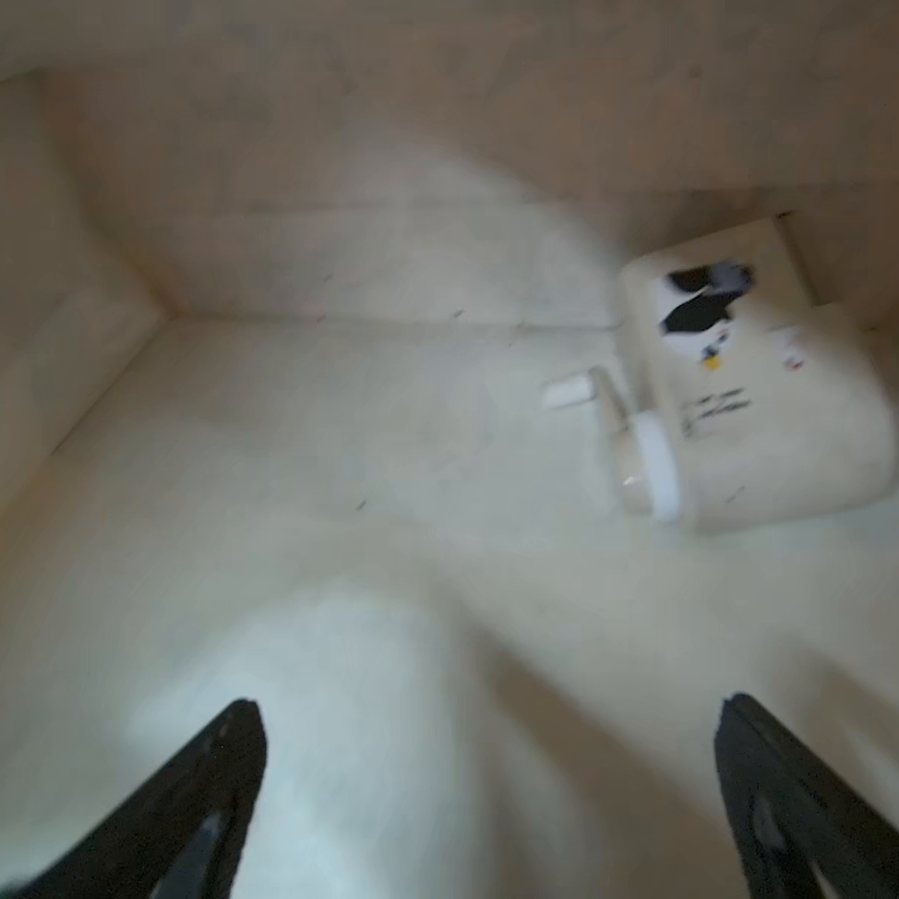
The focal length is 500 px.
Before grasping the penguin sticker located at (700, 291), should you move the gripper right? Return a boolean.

true

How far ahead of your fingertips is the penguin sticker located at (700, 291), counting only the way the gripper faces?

about 4.3 in

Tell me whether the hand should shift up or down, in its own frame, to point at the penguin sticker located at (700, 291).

up

